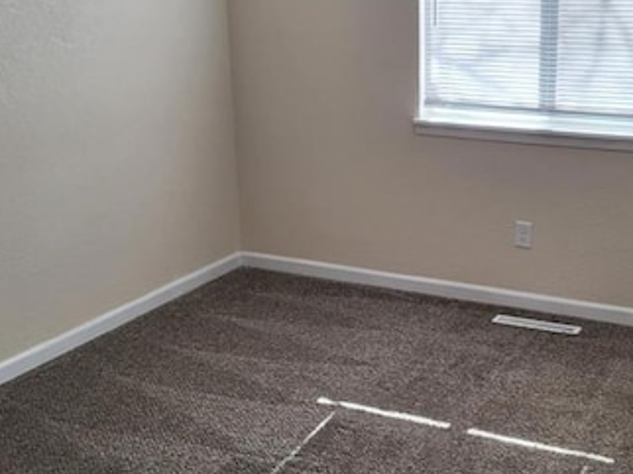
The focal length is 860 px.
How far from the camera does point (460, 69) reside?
390 centimetres

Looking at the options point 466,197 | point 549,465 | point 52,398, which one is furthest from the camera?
point 466,197

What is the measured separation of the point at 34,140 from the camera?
3.48m

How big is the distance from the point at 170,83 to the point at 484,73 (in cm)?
146

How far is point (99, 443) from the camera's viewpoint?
2985 millimetres

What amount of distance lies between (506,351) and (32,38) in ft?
7.32

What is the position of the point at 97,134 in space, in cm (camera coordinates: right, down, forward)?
(-92, -44, 376)

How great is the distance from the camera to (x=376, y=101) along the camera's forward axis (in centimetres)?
408

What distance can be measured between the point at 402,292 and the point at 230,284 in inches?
34.3

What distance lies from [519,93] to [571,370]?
49.7 inches

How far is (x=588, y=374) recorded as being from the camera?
3274mm

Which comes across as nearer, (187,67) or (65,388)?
(65,388)

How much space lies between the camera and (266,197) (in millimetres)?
4547

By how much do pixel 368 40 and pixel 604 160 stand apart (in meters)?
1.24

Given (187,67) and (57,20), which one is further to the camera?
(187,67)

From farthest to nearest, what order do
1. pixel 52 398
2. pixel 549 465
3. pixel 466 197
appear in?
1. pixel 466 197
2. pixel 52 398
3. pixel 549 465

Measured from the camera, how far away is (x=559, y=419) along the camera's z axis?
9.70 ft

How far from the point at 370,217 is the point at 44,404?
1729 millimetres

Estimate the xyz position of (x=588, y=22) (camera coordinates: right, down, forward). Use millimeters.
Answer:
(1145, -902, 3496)

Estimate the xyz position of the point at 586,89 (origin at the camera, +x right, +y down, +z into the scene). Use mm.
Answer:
(1169, -638, 3606)

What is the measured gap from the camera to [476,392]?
10.4 feet

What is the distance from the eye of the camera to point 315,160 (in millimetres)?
4334

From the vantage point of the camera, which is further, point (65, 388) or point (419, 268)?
point (419, 268)
